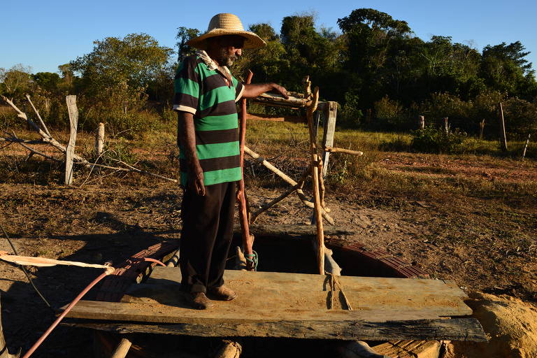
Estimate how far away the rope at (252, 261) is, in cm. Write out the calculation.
Endpoints: (252, 250), (252, 271)
Real size ≈ 15.2 cm
Size in the image = 271 − 250 = 21 px
Focal length ≈ 430 px
Depth = focal length × real size / size in the image = 430 × 15.2 / 21 = 311.2 cm
